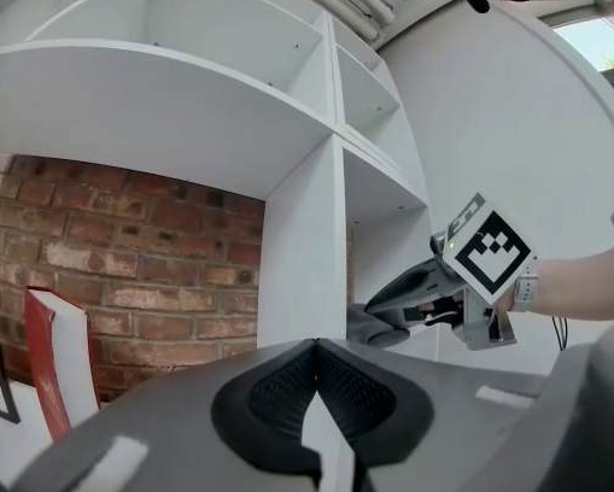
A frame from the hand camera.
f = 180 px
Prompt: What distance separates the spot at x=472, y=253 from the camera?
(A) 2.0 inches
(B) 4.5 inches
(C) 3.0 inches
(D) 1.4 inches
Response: B

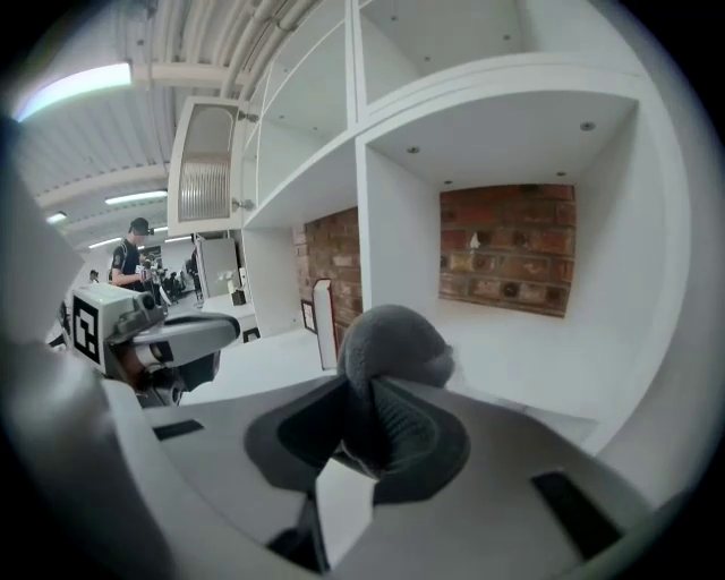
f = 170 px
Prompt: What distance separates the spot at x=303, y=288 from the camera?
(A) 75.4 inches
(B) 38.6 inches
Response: B

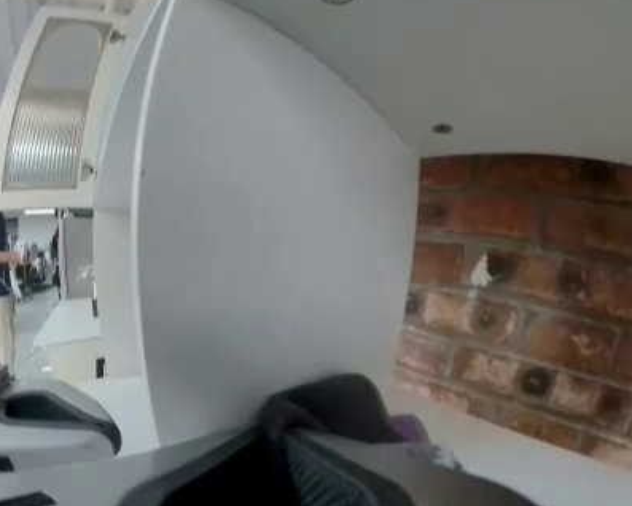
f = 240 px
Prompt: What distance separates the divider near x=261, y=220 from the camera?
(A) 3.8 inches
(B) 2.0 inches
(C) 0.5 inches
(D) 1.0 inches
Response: A

